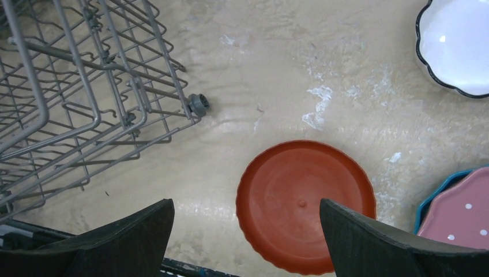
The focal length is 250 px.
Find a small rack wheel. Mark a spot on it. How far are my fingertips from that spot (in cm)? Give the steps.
Where the fingertips would meet: pixel (244, 203), depth ≈ 14.6 cm
Small rack wheel: pixel (198, 105), depth ≈ 34.7 cm
Ahead = object depth - fingertip depth = 34.7 - 14.6 = 20.1 cm
Right of the fingertips ≈ -6.8 cm
Down from the fingertips ≈ -8.6 cm
Straight-line distance = sqrt(ahead^2 + right^2 + down^2) = sqrt(20.1^2 + (-6.8)^2 + (-8.6)^2) = 22.9 cm
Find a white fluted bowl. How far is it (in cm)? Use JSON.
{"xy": [458, 46], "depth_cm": 28.8}
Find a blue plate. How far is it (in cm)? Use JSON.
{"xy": [429, 199], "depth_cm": 28.3}
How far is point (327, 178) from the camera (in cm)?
32.0
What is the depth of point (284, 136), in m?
0.35
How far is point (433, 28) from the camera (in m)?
0.29
